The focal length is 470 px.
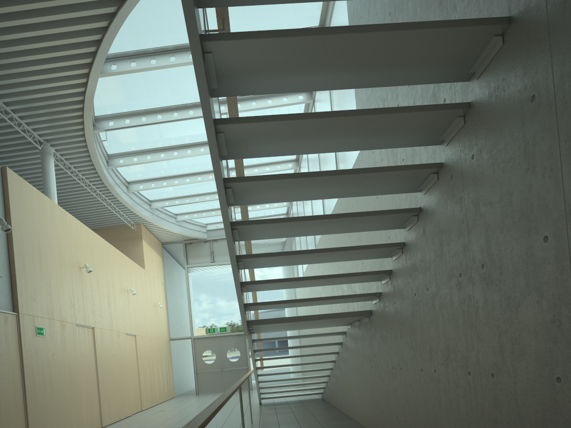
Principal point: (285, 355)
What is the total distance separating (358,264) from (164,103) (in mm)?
5279

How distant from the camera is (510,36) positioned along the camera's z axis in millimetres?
2331

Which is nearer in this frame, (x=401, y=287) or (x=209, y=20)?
(x=401, y=287)

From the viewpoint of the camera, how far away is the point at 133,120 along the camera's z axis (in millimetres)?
8887

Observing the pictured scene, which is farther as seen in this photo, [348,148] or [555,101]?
[348,148]

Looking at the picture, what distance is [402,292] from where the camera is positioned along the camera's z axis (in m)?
4.43

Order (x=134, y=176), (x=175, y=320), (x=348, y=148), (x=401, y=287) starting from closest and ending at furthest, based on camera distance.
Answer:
(x=348, y=148) < (x=401, y=287) < (x=134, y=176) < (x=175, y=320)

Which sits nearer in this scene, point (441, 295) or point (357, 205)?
point (441, 295)

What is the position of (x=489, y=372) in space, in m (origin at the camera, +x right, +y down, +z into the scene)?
(1.23, 0.10, 2.86)

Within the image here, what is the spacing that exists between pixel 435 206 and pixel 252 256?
1584 millimetres

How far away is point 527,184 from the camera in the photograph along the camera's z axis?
2.30 metres

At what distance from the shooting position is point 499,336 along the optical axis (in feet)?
8.87

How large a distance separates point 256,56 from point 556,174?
5.07 ft

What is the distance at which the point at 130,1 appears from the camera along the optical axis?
543cm

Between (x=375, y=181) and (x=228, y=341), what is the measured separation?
14318 mm

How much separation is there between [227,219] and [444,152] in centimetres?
159

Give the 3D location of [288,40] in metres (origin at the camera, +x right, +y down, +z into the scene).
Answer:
(0.01, -1.53, 2.30)

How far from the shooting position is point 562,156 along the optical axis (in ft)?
6.64

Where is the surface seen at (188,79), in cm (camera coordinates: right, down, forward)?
(-165, -470, 806)

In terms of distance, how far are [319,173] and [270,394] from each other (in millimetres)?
11475

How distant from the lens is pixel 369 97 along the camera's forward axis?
4.99 m

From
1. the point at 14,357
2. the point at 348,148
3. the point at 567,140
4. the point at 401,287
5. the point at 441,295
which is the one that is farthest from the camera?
the point at 14,357

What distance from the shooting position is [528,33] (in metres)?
2.18
